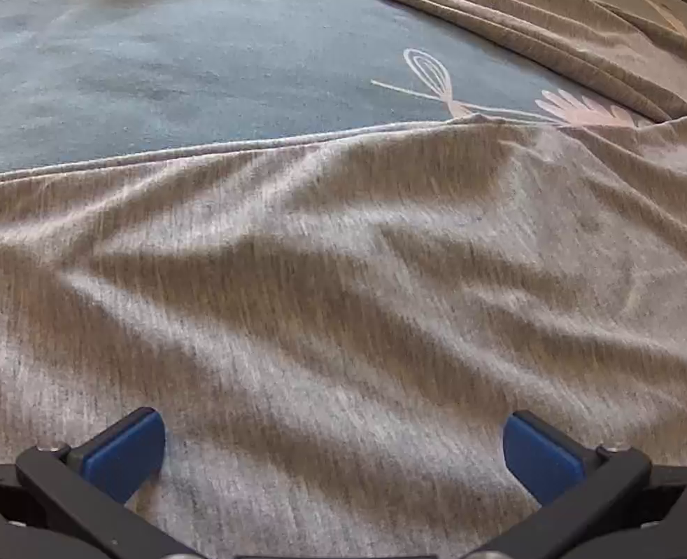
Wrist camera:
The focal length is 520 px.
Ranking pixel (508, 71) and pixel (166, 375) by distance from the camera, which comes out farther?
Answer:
Pixel (508, 71)
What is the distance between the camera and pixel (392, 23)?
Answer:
13.5 inches
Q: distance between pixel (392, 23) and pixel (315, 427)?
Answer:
11.8 inches
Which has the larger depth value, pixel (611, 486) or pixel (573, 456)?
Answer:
Pixel (573, 456)
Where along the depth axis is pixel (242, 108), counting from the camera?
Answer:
9.7 inches
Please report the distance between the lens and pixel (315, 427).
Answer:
6.0 inches
